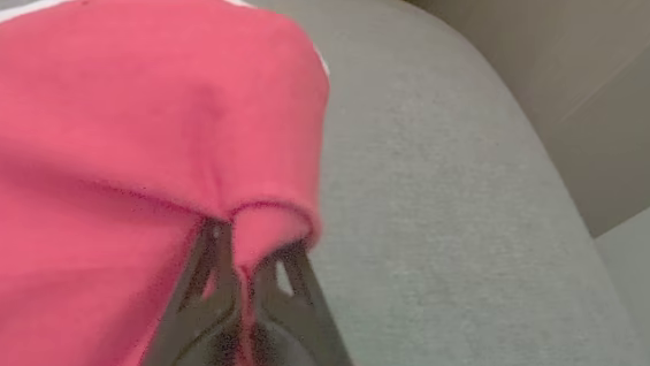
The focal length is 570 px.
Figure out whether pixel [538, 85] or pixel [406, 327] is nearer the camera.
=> pixel [406, 327]
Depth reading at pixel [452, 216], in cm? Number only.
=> 29.0
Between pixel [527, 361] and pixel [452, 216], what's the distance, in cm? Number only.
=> 7.2
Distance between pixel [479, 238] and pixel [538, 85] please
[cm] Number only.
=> 18.7
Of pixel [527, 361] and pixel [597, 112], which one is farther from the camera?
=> pixel [597, 112]
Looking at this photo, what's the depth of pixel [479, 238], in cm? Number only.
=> 29.0
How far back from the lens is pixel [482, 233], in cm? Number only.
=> 29.3
